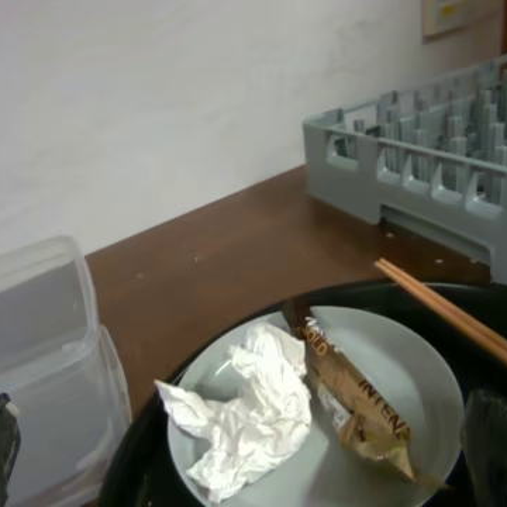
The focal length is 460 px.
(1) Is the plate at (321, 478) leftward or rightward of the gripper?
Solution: right
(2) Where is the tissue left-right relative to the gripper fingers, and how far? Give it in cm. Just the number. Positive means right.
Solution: 0.9
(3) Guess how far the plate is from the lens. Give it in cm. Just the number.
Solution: 26.7
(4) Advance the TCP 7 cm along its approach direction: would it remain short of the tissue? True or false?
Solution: true
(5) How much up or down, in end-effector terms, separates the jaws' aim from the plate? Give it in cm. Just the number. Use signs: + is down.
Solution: 16.3
